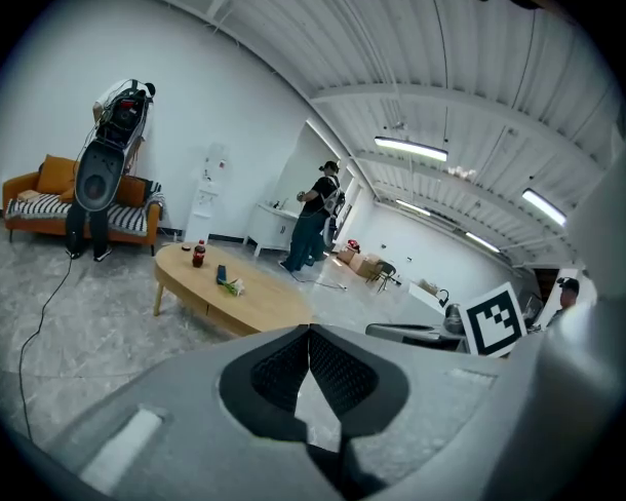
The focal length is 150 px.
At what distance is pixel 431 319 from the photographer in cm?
185.6

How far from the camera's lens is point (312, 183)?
10.791ft

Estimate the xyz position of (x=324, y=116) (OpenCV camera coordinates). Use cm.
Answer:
(22.3, -248.5, 233.2)

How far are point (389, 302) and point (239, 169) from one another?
3.833 meters

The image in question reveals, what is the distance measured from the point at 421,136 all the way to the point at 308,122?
6.630 feet

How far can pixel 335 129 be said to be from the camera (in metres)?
2.663

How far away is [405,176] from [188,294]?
15.427ft

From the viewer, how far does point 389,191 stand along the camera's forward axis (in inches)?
180.25

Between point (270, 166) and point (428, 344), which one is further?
point (270, 166)

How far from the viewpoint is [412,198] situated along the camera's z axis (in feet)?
13.312

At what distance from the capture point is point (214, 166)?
1.533 metres

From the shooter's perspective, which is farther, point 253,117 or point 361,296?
point 361,296

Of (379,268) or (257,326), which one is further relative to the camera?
(379,268)

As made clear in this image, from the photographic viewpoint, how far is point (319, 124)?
257.4 cm

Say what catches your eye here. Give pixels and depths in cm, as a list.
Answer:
- table [242, 298]: 75.0 cm

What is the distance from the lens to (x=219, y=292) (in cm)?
70.1

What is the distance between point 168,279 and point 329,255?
442.0 centimetres

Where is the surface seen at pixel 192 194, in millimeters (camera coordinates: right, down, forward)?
(-1600, -744, 1681)
